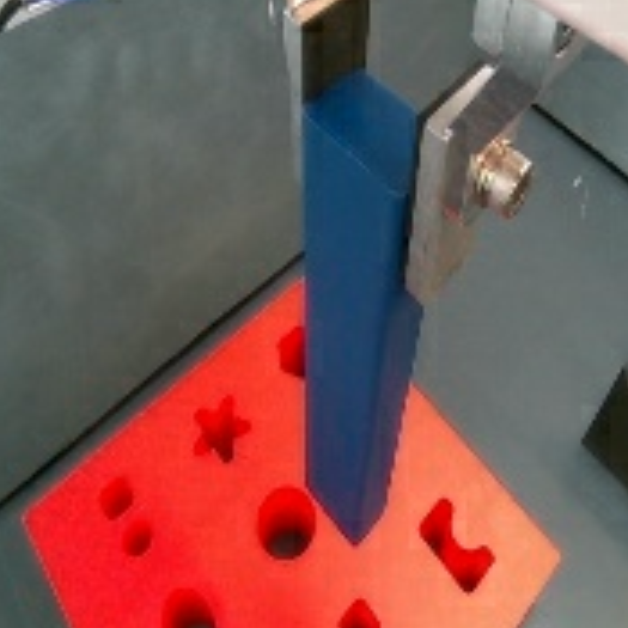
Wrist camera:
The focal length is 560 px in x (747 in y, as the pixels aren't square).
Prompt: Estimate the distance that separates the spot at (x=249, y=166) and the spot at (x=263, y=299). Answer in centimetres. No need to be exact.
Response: about 8 centimeters

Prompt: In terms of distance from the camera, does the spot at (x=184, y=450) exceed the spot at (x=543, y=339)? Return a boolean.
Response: false

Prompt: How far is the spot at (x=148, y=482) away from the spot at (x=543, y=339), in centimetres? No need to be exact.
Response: about 32 centimeters

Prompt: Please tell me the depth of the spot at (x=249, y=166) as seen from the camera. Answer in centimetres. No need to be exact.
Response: about 47 centimeters

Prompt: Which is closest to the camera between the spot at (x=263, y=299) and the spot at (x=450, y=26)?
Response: the spot at (x=263, y=299)

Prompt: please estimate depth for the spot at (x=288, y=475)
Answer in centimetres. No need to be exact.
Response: about 35 centimeters

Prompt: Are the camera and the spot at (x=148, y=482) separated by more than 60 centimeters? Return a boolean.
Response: false

